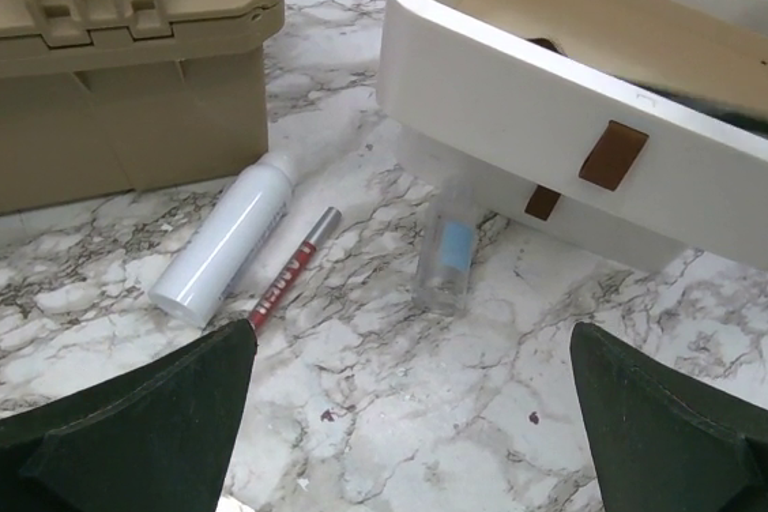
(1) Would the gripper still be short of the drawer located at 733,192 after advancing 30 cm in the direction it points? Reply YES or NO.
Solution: NO.
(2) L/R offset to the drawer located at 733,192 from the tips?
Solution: 15.7 cm right, more or less.
